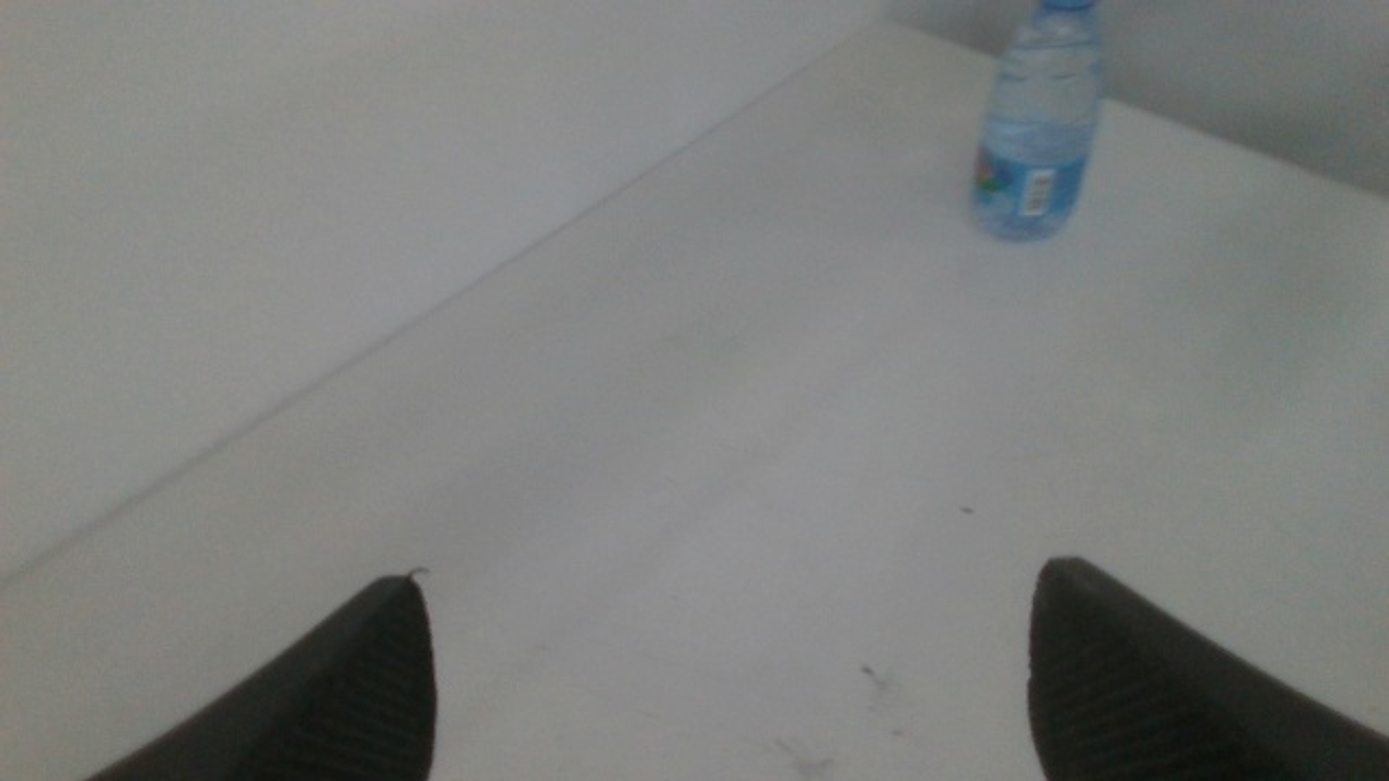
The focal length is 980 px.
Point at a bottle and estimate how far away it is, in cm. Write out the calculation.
Location: (1034, 131)
Edges: (986, 106), (1096, 129)
Size in the image = √((1096 − 986)² + (129 − 106)²) = 112 px
Actual size ≈ 6.2 cm
Distance = focal length × actual size ÷ size in the image = 980 × 6.2 ÷ 112 = 54.2 cm
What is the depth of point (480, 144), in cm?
59.6
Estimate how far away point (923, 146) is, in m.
0.714
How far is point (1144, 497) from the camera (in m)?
0.501
